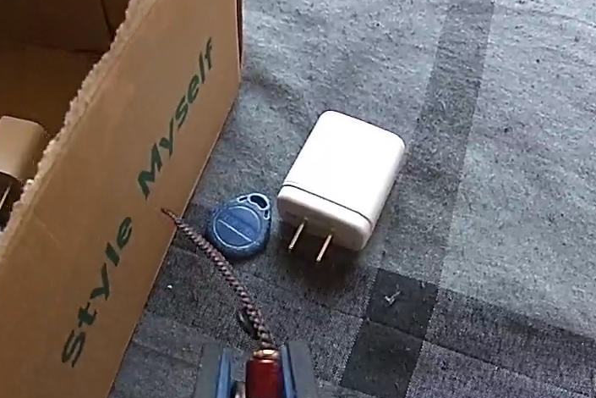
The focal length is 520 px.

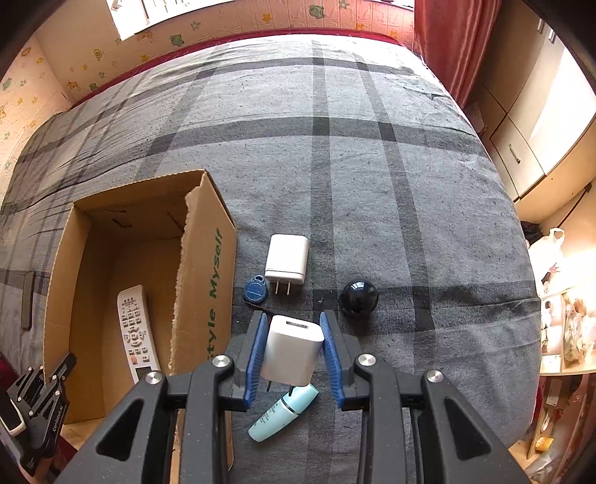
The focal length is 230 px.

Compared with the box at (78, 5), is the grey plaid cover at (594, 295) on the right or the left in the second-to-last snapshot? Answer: right
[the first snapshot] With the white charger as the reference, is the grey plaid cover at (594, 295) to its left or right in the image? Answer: right
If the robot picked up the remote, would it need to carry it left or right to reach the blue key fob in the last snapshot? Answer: right
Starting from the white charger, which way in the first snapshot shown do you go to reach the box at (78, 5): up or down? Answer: up
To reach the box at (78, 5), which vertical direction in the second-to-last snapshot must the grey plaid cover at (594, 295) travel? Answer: up
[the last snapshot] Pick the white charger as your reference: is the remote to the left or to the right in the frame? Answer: left
